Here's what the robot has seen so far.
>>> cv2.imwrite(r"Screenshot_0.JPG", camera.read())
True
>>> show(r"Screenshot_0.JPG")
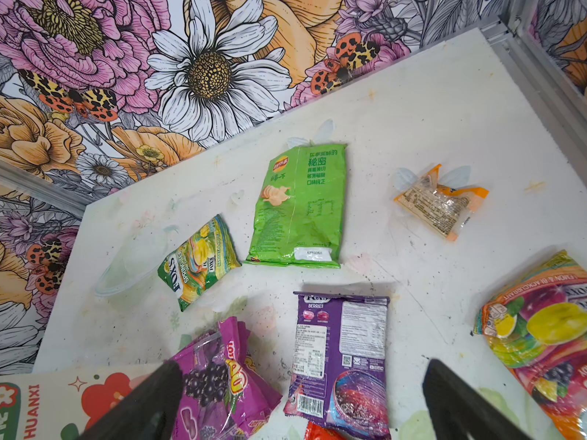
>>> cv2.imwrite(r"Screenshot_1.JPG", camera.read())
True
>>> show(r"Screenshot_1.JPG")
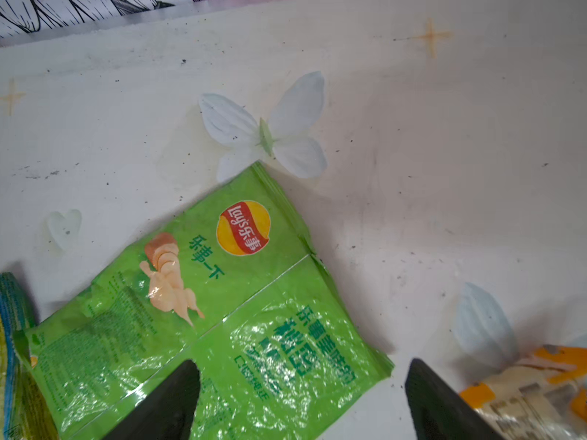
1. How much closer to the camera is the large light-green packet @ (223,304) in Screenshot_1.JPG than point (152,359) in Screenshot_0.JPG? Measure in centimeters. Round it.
29
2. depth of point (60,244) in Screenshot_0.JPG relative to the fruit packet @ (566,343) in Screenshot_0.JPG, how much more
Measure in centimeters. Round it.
55
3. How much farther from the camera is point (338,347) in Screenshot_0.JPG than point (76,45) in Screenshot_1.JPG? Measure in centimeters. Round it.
7
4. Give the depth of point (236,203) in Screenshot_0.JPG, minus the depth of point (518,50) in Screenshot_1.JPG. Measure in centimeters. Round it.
35
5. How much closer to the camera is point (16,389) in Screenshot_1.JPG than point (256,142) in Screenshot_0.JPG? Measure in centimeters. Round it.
40
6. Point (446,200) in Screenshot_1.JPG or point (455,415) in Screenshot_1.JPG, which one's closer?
point (455,415) in Screenshot_1.JPG
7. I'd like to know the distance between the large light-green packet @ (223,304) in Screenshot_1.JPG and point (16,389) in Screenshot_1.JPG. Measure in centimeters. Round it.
17
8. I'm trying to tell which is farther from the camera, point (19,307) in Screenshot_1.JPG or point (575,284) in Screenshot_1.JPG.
point (19,307) in Screenshot_1.JPG
